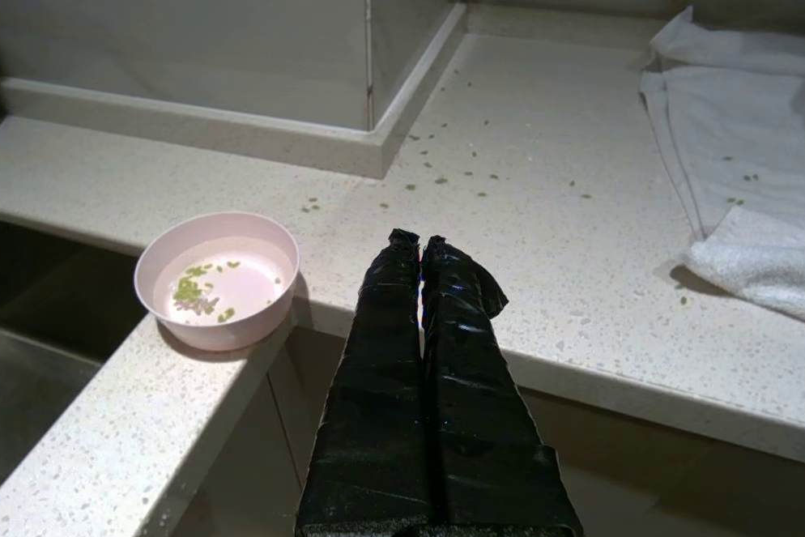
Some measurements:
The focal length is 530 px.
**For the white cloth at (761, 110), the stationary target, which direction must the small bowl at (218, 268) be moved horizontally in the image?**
right

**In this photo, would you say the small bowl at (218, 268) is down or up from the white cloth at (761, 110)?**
down

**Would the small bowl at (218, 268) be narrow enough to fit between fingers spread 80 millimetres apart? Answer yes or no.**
No

